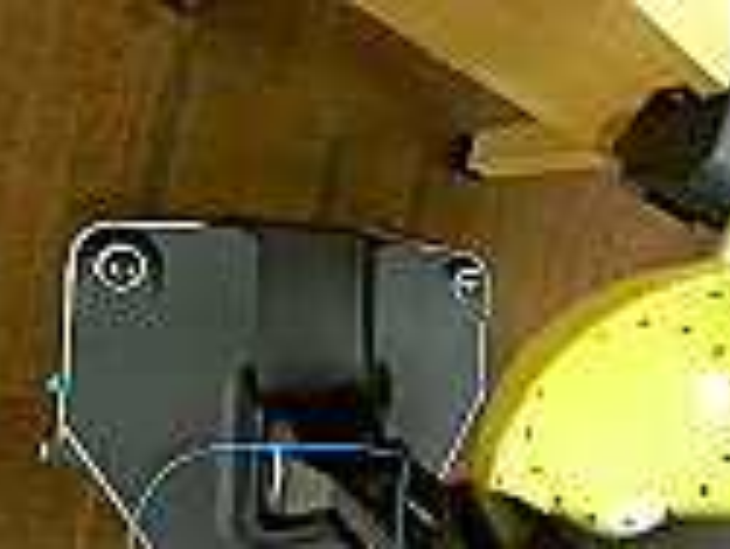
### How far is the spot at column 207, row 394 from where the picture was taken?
about 695 millimeters

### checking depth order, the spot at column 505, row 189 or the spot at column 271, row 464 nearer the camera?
the spot at column 271, row 464

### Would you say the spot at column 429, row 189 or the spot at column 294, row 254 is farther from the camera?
the spot at column 429, row 189

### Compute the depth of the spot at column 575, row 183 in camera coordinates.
about 1417 millimeters

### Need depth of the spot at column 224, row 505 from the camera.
about 698 millimeters

